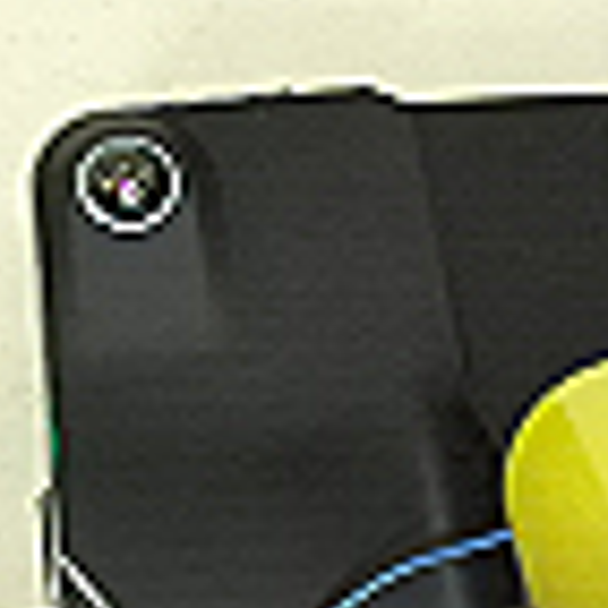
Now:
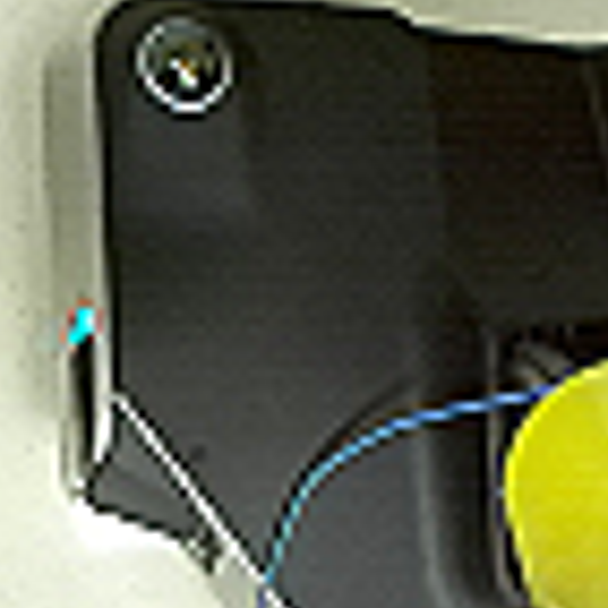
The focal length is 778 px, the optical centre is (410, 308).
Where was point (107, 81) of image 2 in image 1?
[47, 211]
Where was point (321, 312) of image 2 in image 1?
[302, 440]
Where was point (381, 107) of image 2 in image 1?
[359, 194]
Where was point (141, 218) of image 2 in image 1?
[88, 356]
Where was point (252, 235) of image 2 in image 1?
[216, 359]
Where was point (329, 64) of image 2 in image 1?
[296, 156]
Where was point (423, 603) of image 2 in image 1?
out of view
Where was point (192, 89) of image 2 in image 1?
[139, 207]
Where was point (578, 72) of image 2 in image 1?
out of view
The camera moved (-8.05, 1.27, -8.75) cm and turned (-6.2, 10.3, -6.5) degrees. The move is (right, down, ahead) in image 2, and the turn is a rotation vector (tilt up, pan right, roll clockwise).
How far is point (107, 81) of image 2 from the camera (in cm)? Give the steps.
In image 1: (47, 211)
Lens distortion: small
Corrected for the turn = (47, 211) rotated by (6.2, -10.3, 6.5) degrees = (-132, 53)
Shift in x = -132 - 107 = -239 px
Pixels from centre = -132 - 410 = -542 px
Depth = (focal length × move right - pixels from centre × move ahead) / shift = (778 × (-8.05) - (-542) × (-8.75)) / (-239) = (-6262.9 - 4742.5) / (-239) = -11005.4 / (-239) = 46.0 cm
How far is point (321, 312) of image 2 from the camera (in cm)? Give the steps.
In image 1: (302, 440)
Lens distortion: small
Corrected for the turn = (302, 440) rotated by (6.2, -10.3, 6.5) degrees = (146, 337)
Shift in x = 146 - 321 = -175 px
Pixels from centre = 146 - 410 = -264 px
Depth = (focal length × move right - pixels from centre × move ahead) / shift = (778 × (-8.05) - (-264) × (-8.75)) / (-175) = (-6262.9 - 2310) / (-175) = -8572.9 / (-175) = 49.0 cm
